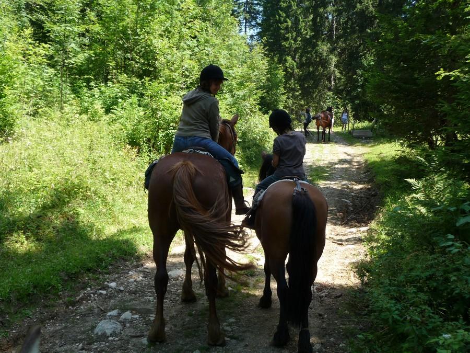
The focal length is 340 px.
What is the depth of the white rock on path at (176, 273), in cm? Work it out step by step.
Opposite edges: (168, 275), (184, 271)
Physical size ≈ 30.8 cm
Size in pixels = √((184 - 168)² + (275 - 271)²) = 16 px
Depth = focal length × physical size / size in pixels = 340 × 30.8 / 16 = 654.5 cm
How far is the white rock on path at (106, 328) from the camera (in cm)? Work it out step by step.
Opposite edges: (96, 326), (122, 328)
Physical size ≈ 33.7 cm
Size in pixels = √((122 - 96)² + (328 - 326)²) = 26 px
Depth = focal length × physical size / size in pixels = 340 × 33.7 / 26 = 440.7 cm
